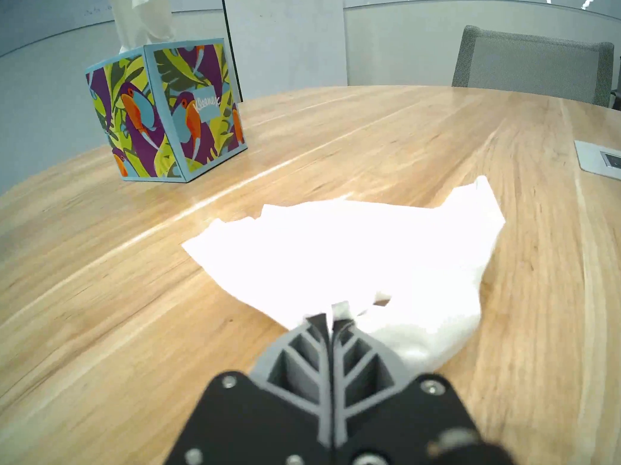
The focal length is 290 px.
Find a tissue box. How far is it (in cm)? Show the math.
Position in the image: (165, 103)
Endpoints: (151, 44), (181, 182)
Size in pixels = √((181 − 151)² + (182 − 44)²) = 141 px
Real size ≈ 12.7 cm
Depth = focal length × real size ÷ size in pixels = 290 × 12.7 ÷ 141 = 26.1 cm
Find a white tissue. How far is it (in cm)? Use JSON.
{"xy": [305, 258], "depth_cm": 15.1}
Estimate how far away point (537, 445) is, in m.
0.07
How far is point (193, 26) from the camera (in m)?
1.66
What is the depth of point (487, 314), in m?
0.12
